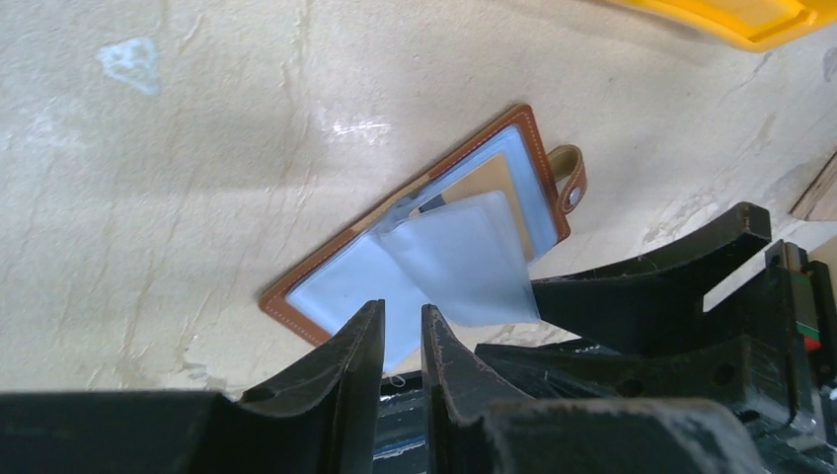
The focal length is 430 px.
### Tool tip moves 0.08m along its heading. Still short of the card holder at pixel <349, 261> afterwards?
no

### 0.06m forward along the gripper axis — would that still leave it short of the gold credit card?
yes

### Checking alignment with the gold credit card: does the arm go left or right?
right

### Would the gripper have to move left or right to meet the card holder at pixel <349, 261>?
left

